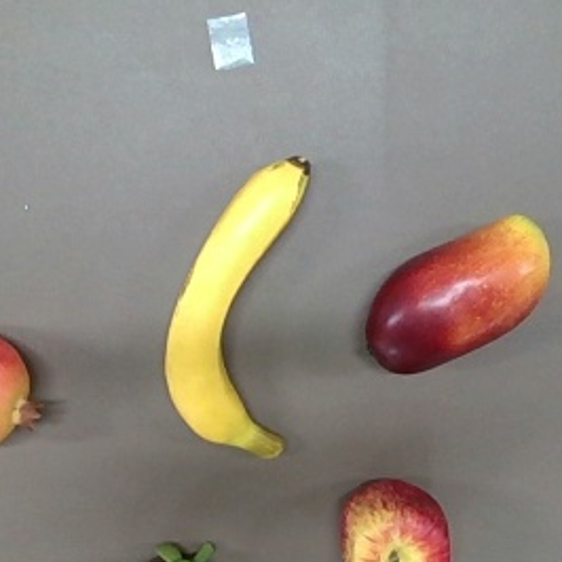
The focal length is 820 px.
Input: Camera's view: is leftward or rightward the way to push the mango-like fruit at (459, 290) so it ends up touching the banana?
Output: leftward
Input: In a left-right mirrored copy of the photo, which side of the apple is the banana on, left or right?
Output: right
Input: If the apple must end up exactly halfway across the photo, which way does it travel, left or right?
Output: left
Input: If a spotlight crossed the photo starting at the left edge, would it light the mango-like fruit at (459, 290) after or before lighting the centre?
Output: after
